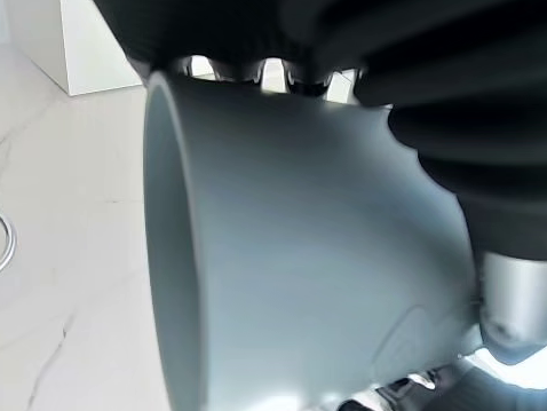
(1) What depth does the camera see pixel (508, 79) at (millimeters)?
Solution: About 50mm.
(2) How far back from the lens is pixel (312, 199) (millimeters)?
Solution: About 78mm.
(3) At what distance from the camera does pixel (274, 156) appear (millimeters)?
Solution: About 80mm.
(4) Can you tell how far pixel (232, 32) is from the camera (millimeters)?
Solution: About 78mm.
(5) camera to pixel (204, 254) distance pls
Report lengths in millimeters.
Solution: About 69mm.
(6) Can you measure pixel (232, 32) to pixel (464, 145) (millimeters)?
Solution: About 50mm.
